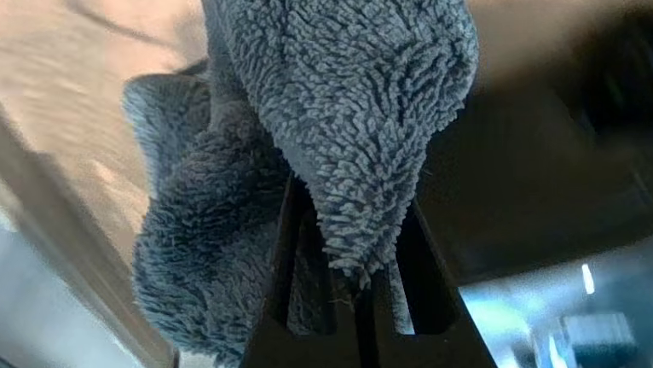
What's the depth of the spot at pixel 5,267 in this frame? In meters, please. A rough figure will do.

It's 0.51 m away.

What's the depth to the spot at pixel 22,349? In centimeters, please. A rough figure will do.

52 cm, roughly.

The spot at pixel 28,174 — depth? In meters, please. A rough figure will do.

Roughly 0.54 m from the viewpoint.

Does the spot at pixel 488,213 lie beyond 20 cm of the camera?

Yes.

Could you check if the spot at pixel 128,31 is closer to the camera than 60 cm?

Yes.

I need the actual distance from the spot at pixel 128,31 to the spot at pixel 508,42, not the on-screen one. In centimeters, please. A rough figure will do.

That's roughly 33 cm.

